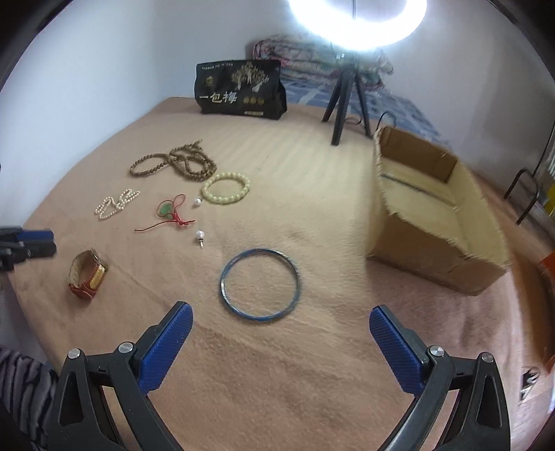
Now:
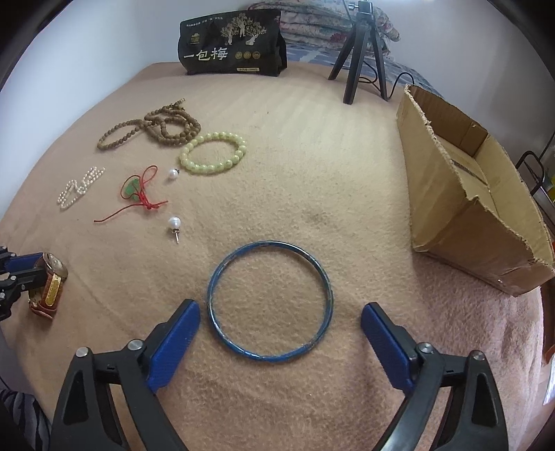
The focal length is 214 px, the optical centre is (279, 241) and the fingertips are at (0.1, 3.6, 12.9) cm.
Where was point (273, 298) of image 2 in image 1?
[263, 283]
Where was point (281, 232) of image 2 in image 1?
[270, 243]
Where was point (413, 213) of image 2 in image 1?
[369, 231]
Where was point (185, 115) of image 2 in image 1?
[203, 155]
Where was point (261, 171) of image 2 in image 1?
[259, 203]
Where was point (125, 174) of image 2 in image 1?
[158, 198]
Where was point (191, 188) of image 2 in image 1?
[211, 213]
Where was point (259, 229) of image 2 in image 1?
[257, 241]
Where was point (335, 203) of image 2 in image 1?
[310, 225]
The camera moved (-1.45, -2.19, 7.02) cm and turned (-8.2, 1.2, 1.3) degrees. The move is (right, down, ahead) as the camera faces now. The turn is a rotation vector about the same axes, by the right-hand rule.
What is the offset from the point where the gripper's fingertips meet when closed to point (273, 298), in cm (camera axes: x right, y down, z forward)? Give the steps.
In image 1: (263, 283)
Lens distortion: small
Without the rotation = (263, 283) rotated by (8.2, -1.2, -1.3) degrees = (259, 252)
Shift in y = 252 - 298 = -46 px
Pixels from centre = 252 - 241 = 11 px
Depth = (focal length * move down - pixels from centre * move ahead) / shift = (214 * (-2.19) - 11 * 7.02) / (-46) = (-468.66 - 77.22) / (-46) = -545.88 / (-46) = 11.9 cm
Right of the camera = (x - centre x) * depth / focal length = (273 - 279) * 11.9 / 214 = -0.3 cm
Down from the camera = (y - centre y) * depth / focal length = (298 - 241) * 11.9 / 214 = 3.2 cm
From the fingertips = (right, down, depth) - fingertips = (-0.3, 3.2, 11.9) - (0.1, 3.6, 12.9) = (-0.4, -0.4, -1.0) cm
Between the fingers? yes
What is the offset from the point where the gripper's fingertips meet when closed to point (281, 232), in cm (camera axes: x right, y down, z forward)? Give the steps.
In image 1: (270, 243)
Lens distortion: small
Without the rotation = (270, 243) rotated by (8.2, -1.2, -1.3) degrees = (265, 212)
Shift in y = 212 - 232 = -20 px
Pixels from centre = 212 - 241 = -29 px
Depth = (focal length * move down - pixels from centre * move ahead) / shift = (214 * (-2.19) - (-29) * 7.02) / (-20) = (-468.66 - (-203.58)) / (-20) = -265.08 / (-20) = 13.3 cm
Right of the camera = (x - centre x) * depth / focal length = (281 - 279) * 13.3 / 214 = 0.1 cm
Down from the camera = (y - centre y) * depth / focal length = (232 - 241) * 13.3 / 214 = -0.6 cm
From the fingertips = (right, down, depth) - fingertips = (0.1, -0.6, 13.3) - (0.1, 3.6, 12.9) = (0.0, -4.2, 0.4) cm
Between the fingers? no
